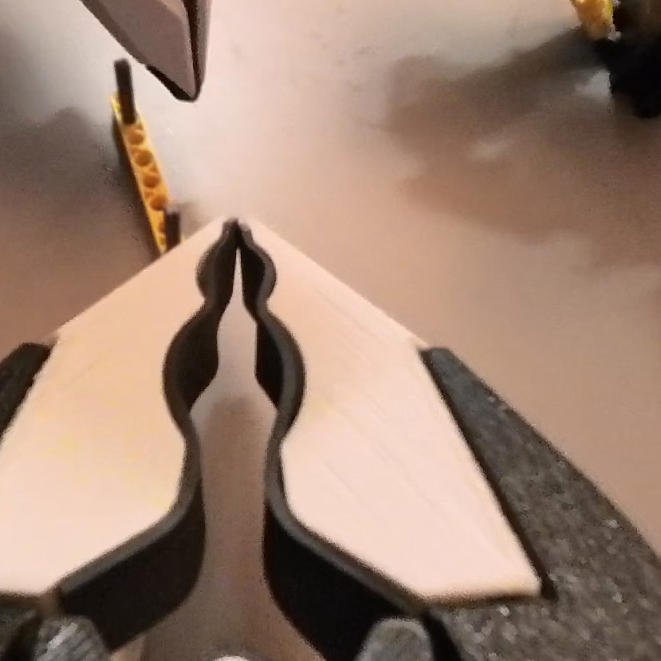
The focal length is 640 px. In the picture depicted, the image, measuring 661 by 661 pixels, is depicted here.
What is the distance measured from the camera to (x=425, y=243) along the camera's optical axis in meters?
0.203

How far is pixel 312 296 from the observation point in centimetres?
10.8

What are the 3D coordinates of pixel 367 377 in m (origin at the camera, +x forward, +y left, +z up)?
(0.093, -0.004, -0.006)

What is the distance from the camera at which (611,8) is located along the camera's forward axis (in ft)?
0.817

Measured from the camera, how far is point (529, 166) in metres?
0.223

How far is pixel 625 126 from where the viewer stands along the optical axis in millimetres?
238

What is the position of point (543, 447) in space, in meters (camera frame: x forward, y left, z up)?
(0.085, -0.025, -0.014)

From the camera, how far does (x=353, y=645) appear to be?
0.076 m

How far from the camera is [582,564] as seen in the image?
72 mm

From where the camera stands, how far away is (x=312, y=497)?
0.247 feet

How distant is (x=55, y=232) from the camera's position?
178 mm

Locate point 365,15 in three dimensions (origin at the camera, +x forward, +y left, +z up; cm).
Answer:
(23.4, -1.2, 11.7)
